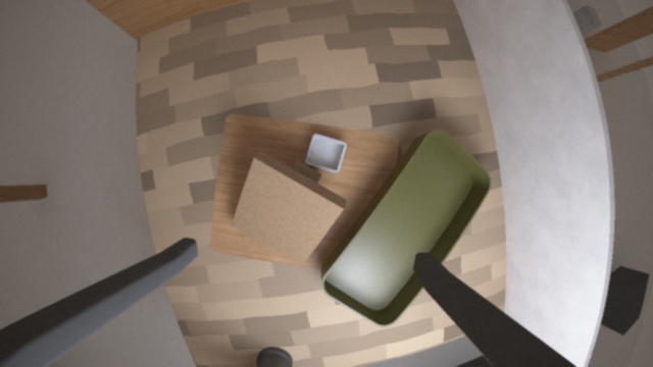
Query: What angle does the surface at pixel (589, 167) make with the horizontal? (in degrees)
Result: About 90°
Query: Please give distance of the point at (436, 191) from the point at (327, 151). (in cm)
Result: About 25.8 centimetres
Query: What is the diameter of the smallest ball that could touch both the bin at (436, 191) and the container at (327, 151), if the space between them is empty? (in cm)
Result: About 9.3 centimetres
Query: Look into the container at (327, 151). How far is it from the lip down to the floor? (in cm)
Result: About 2.3 centimetres
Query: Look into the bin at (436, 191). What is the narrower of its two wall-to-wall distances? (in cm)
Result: About 17.9 centimetres
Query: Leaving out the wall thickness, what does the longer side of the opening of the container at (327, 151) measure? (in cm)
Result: About 6.1 centimetres
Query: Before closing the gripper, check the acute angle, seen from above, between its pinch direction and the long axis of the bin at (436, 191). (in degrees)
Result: About 56°
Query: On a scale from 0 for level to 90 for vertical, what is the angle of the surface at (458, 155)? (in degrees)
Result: About 89°
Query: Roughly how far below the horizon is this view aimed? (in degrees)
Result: About 87°
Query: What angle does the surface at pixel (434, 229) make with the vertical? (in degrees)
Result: About 90°
